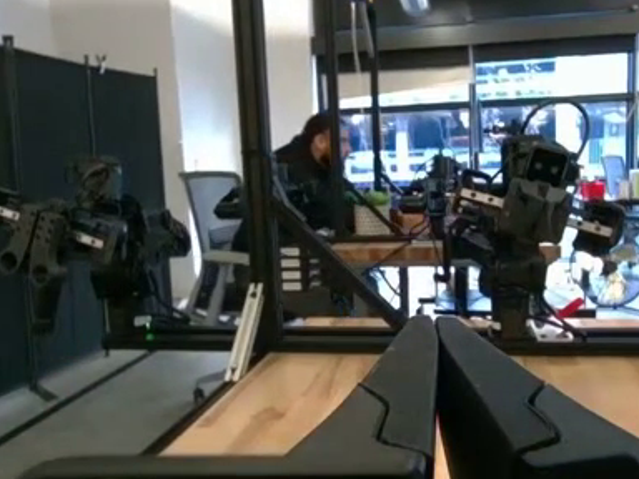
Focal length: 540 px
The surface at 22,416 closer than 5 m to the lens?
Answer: yes
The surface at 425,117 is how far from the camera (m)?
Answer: 4.84 m
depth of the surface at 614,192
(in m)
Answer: 4.03 m
